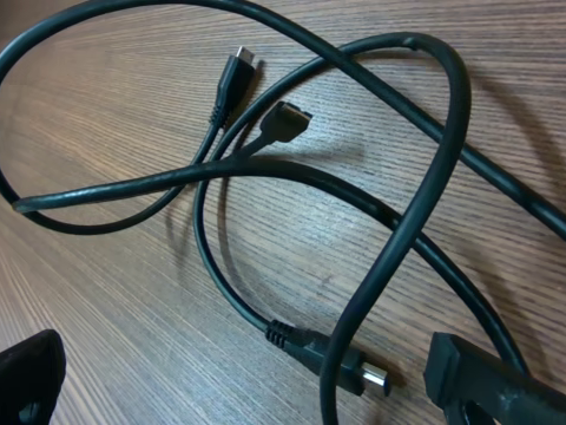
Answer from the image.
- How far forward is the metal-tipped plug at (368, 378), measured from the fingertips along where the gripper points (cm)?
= 3.0
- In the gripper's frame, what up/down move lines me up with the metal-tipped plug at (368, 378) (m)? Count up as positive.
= -0.042
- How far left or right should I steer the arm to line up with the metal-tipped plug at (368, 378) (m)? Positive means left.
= -0.042
